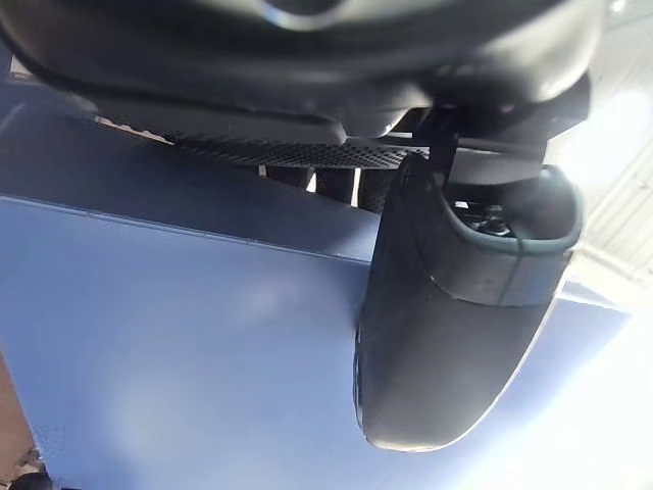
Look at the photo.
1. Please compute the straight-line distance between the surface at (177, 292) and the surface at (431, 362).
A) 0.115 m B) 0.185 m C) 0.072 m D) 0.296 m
C
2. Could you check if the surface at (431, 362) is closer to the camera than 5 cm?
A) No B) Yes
A
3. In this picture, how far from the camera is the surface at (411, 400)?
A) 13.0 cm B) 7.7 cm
B
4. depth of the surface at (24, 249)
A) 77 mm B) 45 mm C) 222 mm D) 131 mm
A
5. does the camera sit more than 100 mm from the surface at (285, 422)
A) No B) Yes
B
